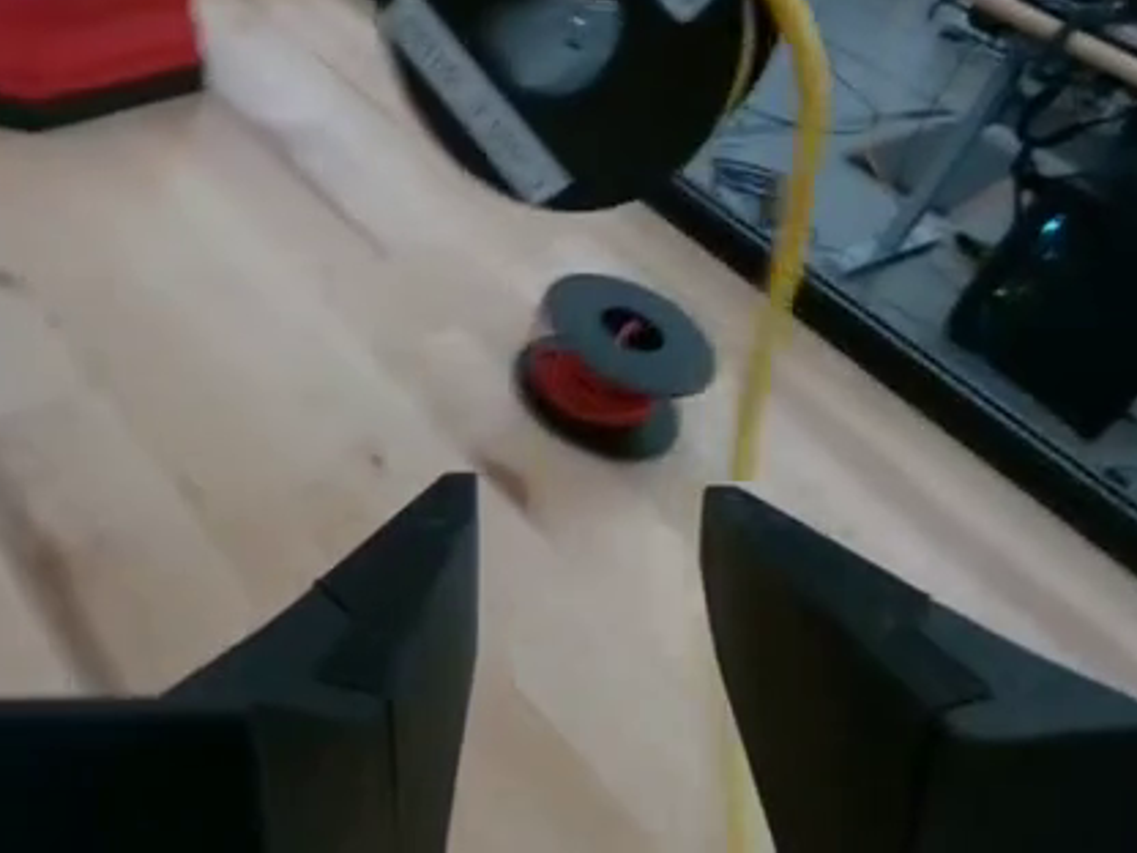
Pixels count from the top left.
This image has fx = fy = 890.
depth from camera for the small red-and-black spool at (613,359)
30.1 centimetres
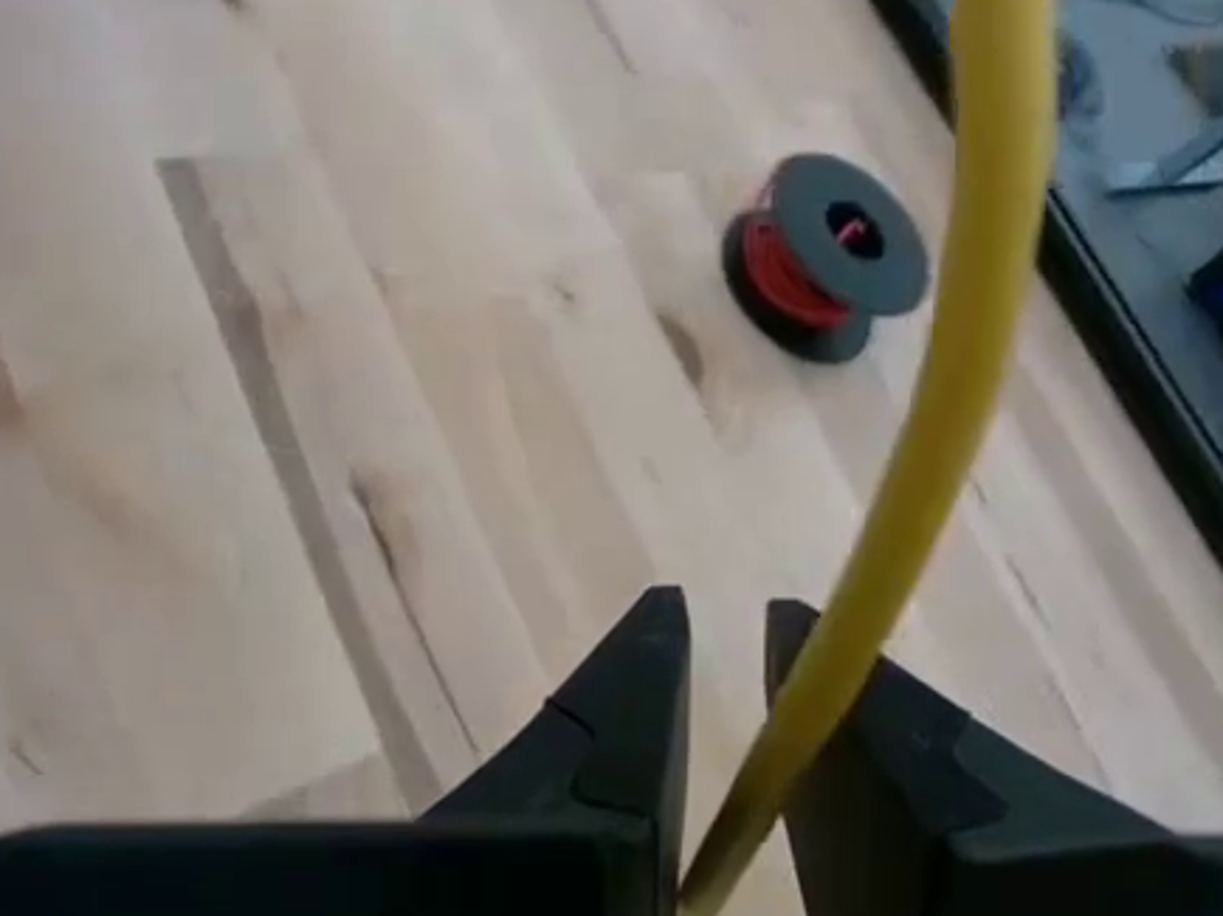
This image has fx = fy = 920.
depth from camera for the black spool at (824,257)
30.1 centimetres
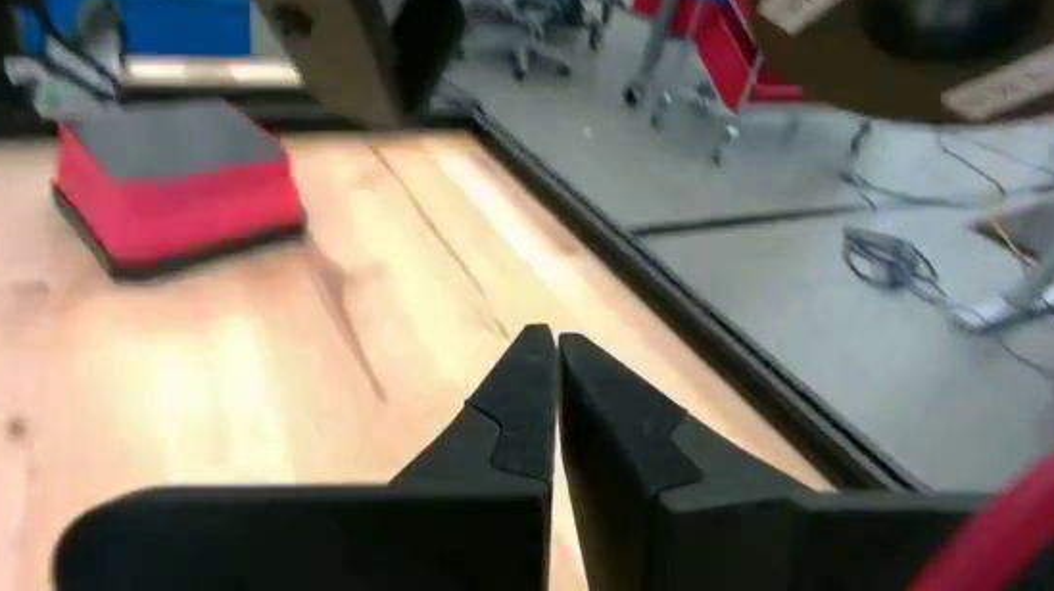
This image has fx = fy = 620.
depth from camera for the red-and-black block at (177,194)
32.0 centimetres
